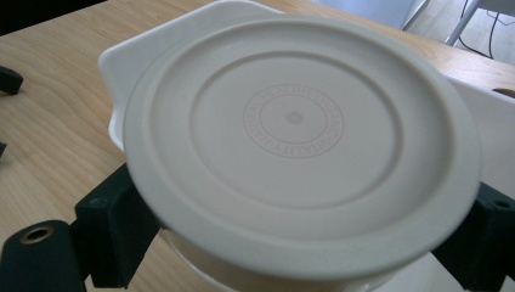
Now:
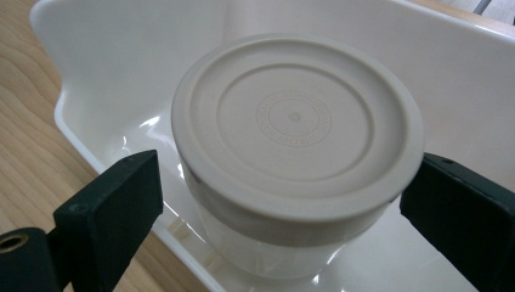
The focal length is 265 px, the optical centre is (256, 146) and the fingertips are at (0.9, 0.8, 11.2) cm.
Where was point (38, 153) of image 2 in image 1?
[81, 164]
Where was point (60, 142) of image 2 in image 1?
[98, 155]
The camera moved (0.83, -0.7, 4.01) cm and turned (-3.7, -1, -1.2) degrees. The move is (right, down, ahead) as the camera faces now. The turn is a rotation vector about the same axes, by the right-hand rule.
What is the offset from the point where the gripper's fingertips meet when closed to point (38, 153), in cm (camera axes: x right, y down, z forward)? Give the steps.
Match in image 1: (81, 164)
Lens distortion: small
Corrected for the turn = (81, 164) rotated by (3.7, 1, 1.2) degrees = (88, 143)
Disparity in x = 88 - 38 = 50 px
Pixels from centre = 88 - 256 = -168 px
Depth = (focal length * move right - pixels from centre * move ahead) / disparity = (265 * 0.83 - (-168) * 4.01) / 50 = (219.95 - (-673.68)) / 50 = 893.63 / 50 = 17.9 cm
Right of the camera ≈ -14.9 cm
Down from the camera ≈ 0.5 cm
Offset = (right, down, depth) - fingertips = (-14.9, 0.5, 17.9) - (0.9, 0.8, 11.2) = (-15.8, -0.3, 6.7) cm
Between the fingers? no
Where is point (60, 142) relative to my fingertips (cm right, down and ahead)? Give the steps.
Match in image 1: (98, 155)
Lens distortion: small
Corrected for the turn = (98, 155) rotated by (3.7, 1, 1.2) degrees = (104, 135)
Disparity in x = 104 - 60 = 44 px
Pixels from centre = 104 - 256 = -152 px
Depth = (focal length * move right - pixels from centre * move ahead) / disparity = (265 * 0.83 - (-152) * 4.01) / 44 = (219.95 - (-609.52)) / 44 = 829.47 / 44 = 18.9 cm
Right of the camera ≈ -14.2 cm
Down from the camera ≈ -0.3 cm
Offset = (right, down, depth) - fingertips = (-14.2, -0.3, 18.9) - (0.9, 0.8, 11.2) = (-15.1, -1.1, 7.7) cm
Between the fingers? no
